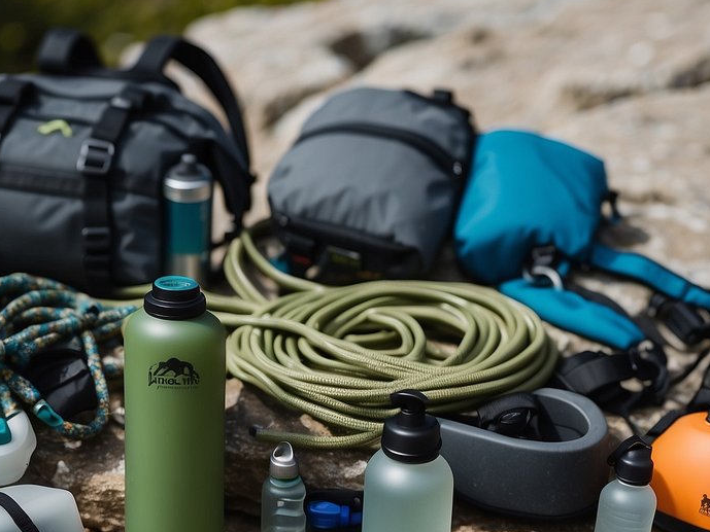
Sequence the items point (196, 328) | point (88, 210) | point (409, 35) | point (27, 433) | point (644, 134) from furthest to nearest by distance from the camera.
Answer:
point (409, 35)
point (644, 134)
point (88, 210)
point (27, 433)
point (196, 328)

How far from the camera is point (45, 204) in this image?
313 centimetres

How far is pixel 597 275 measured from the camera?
12.2ft

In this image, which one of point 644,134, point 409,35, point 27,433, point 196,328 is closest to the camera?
point 196,328

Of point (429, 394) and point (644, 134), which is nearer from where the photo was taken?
point (429, 394)

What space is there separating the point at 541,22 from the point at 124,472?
5089mm

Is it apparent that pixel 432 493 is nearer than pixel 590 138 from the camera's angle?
Yes

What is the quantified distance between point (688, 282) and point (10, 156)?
2.34 m

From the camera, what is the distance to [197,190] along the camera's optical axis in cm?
315

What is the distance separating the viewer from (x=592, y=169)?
3.86 m

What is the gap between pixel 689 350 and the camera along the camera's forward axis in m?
3.45

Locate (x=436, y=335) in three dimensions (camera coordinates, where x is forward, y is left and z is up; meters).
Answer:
(3.31, -0.27, -0.23)

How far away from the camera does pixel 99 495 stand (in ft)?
8.63

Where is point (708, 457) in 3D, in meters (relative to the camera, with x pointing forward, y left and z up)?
(2.55, -0.88, -0.48)

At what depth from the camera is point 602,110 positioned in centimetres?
529

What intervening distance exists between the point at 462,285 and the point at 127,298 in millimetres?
1127

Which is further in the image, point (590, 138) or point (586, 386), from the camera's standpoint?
point (590, 138)

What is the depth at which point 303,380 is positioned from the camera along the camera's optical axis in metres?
2.77

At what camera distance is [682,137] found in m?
4.92

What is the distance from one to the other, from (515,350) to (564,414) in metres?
0.27

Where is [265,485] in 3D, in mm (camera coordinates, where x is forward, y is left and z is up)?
(2386, 220, -538)

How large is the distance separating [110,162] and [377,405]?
3.82ft

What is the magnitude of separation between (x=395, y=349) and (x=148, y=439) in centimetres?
113
